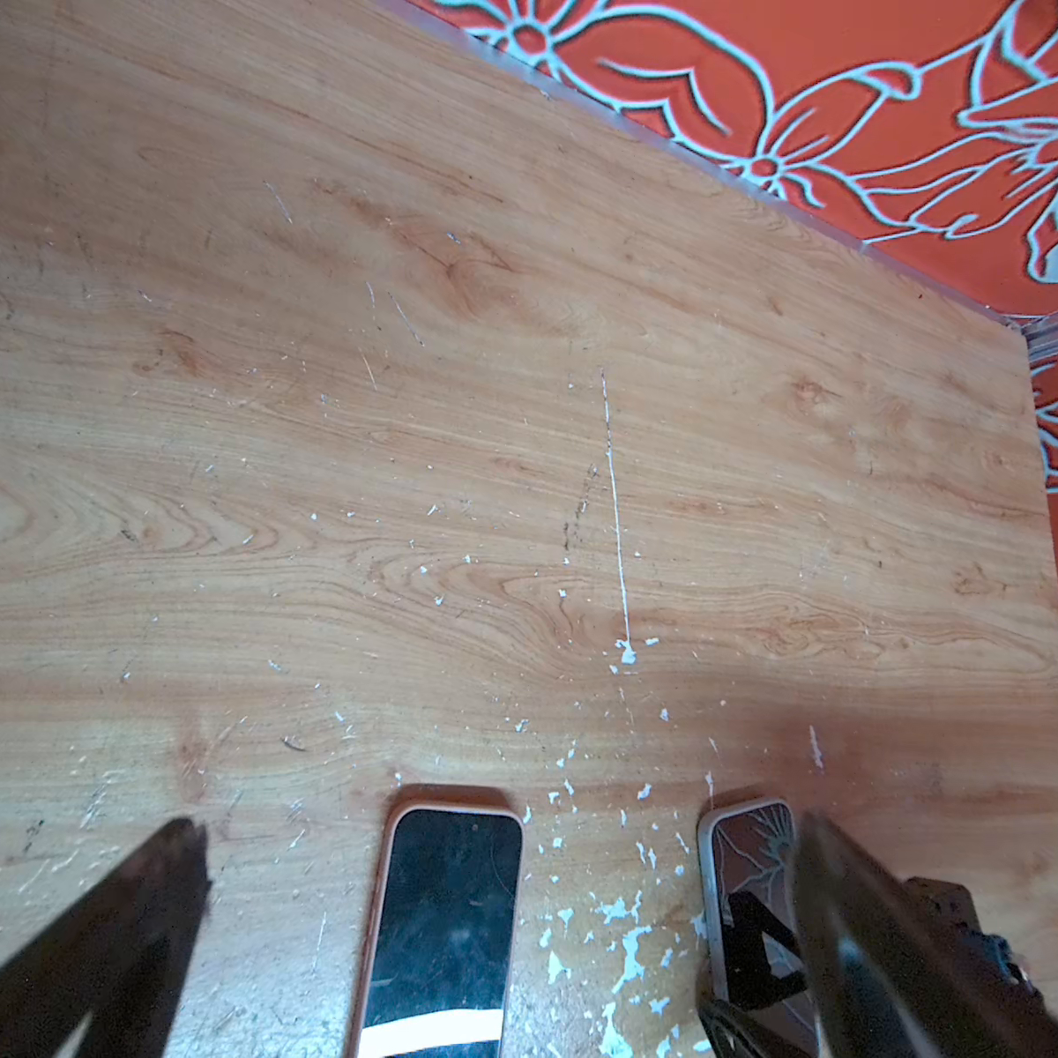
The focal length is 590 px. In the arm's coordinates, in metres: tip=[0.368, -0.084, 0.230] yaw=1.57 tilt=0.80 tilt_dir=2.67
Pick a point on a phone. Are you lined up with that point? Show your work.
Phone: at (443, 916)
Going straight down, the gripper lands at: (291, 721)
Gap right in the image ≈ 0.076 m
Gap up in the image ≈ -0.088 m
Image right, in the arm's axes = (cos(yaw), sin(yaw)) = (cos(1.57), sin(1.57)) = (0.001, 1.000)
Image up, in the arm's axes = (-sin(yaw), cos(yaw)) = (-1.000, 0.001)
Move = gap right × image right + gap up × image up = 0.076 × (0.001, 1.000) + (-0.088) × (-1.000, 0.001) = (0.088, 0.076) m
Target = tip + move = (0.368, -0.084) + (0.088, 0.076) = (0.456, -0.008) m
Length of the move = √(0.088² + 0.076²) = 0.116 m
Lined up (within 0.02 m)? 0.116 ≥ 0.02, so no
